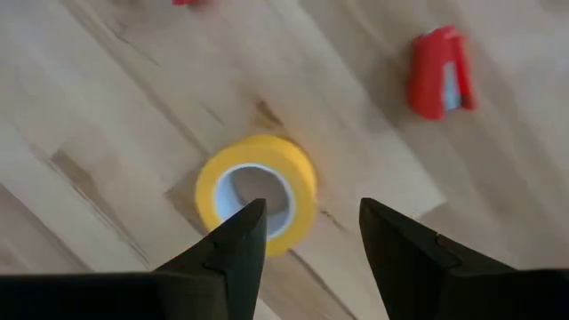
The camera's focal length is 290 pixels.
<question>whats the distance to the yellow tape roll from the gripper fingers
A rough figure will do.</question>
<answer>approximately 5 cm</answer>
